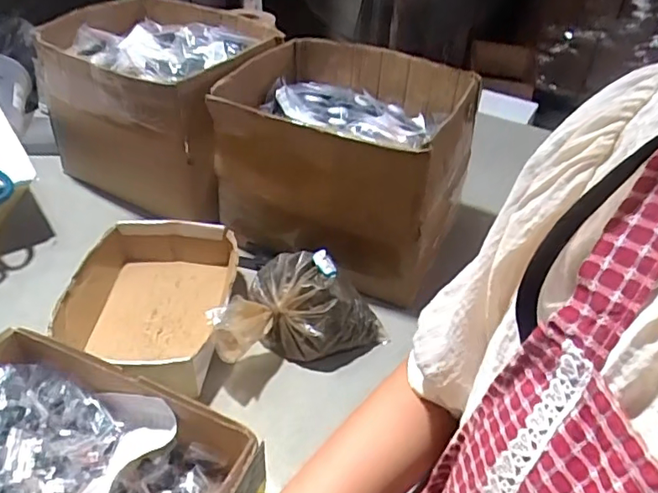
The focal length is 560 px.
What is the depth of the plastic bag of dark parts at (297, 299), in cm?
68.9
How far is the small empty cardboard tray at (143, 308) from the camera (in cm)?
69.8
